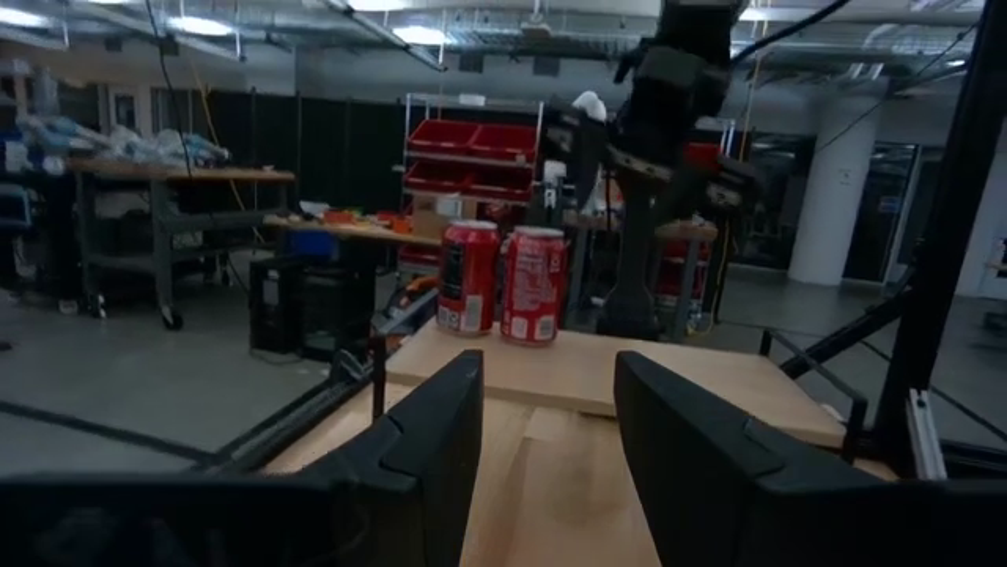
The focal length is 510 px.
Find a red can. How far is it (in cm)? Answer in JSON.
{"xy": [469, 243], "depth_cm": 54.6}
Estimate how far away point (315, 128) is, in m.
4.64
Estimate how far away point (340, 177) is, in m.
4.62
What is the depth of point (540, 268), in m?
0.53
